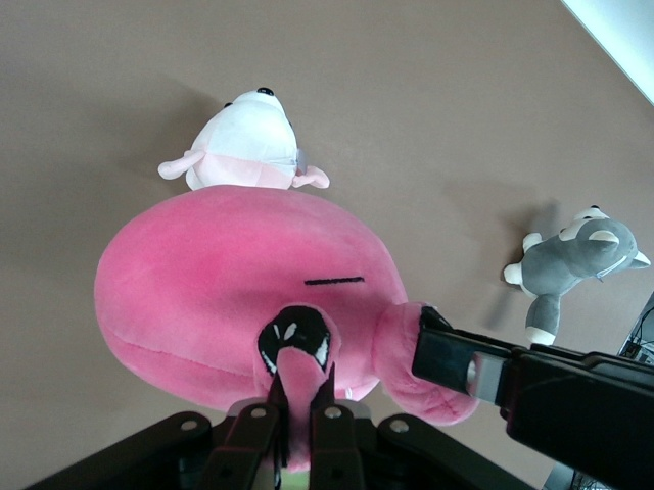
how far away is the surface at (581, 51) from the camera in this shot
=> approximately 69.3 centimeters
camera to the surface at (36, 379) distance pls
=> approximately 48.7 centimeters
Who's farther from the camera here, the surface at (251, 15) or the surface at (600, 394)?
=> the surface at (251, 15)
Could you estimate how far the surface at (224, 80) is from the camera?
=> approximately 48.2 centimeters
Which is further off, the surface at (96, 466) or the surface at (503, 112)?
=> the surface at (503, 112)
